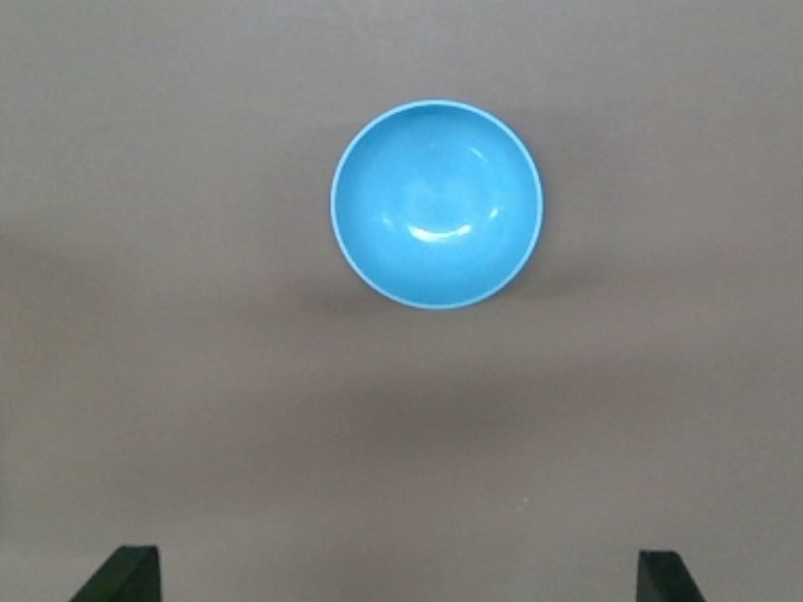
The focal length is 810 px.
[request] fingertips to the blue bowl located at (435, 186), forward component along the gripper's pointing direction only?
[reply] 38.9 cm
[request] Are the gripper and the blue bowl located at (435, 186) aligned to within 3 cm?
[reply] No
